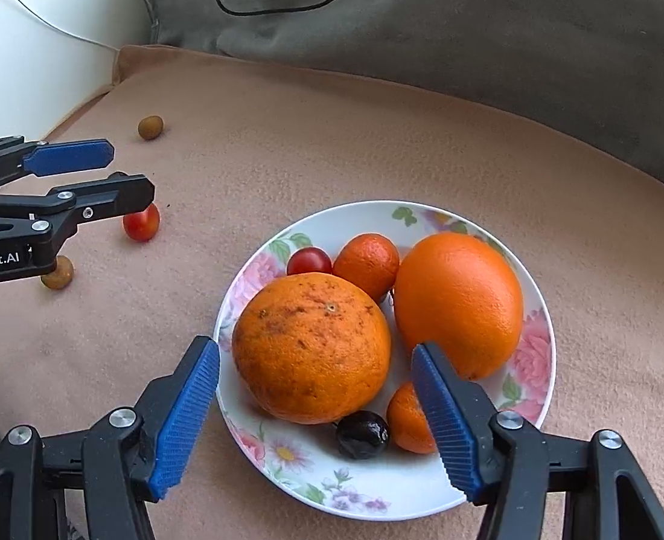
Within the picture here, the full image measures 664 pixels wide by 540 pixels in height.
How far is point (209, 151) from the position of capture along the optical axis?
1.039 feet

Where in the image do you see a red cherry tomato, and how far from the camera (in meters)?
[142,223], 0.255 meters

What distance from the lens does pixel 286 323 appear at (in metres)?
0.150

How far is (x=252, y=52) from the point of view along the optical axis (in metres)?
0.367

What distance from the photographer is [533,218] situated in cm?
24.9

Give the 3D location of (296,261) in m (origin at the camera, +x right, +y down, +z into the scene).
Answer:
(-0.020, -0.005, 0.206)

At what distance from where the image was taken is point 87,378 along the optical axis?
0.663ft

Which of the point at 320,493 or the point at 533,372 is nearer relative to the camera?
the point at 320,493

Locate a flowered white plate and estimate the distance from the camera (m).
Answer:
(430, 485), 0.145 m

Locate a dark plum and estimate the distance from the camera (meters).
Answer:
(362, 434), 0.157 meters

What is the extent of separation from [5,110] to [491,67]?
1.767 ft

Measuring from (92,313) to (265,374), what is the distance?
0.171 metres

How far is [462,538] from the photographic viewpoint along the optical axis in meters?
0.145

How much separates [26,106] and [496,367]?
0.551 metres

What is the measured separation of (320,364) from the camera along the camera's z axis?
0.141 meters

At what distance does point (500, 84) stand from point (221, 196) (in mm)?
256

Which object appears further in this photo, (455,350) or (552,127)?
(552,127)

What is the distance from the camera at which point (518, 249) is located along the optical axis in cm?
23.8

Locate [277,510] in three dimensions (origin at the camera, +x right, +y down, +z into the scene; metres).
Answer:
(-0.026, 0.123, 0.161)

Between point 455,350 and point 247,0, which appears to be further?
point 247,0
